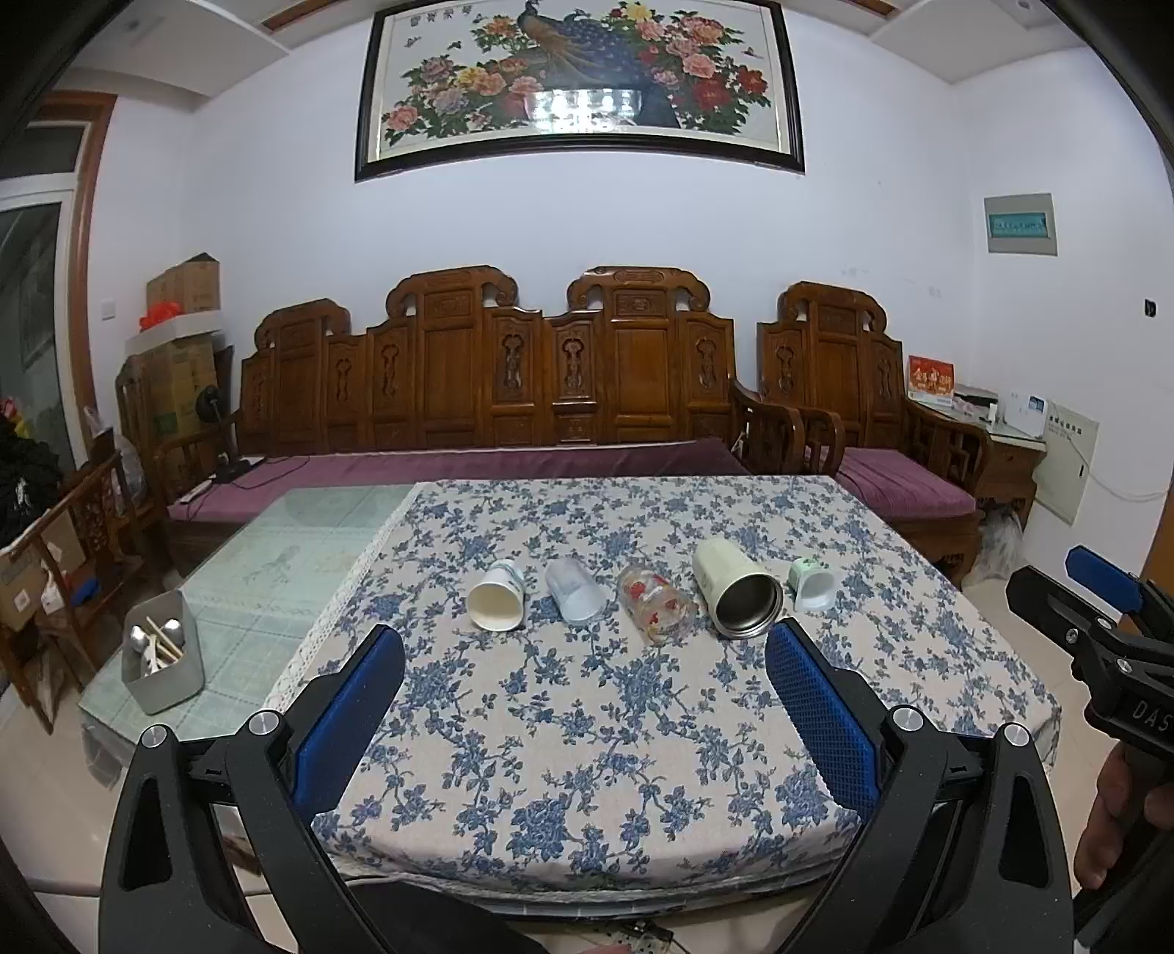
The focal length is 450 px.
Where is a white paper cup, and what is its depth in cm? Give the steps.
Position in the image: (495, 604)
Edges: (495, 561), (495, 631)
Apparent size = 631 - 561 = 70 px
Physical size ≈ 9.0 cm
Depth = focal length · physical size / apparent size = 450 · 9.0 / 70 = 57.9 cm
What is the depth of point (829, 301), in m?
1.487
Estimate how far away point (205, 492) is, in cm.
122.8
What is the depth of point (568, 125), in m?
1.275
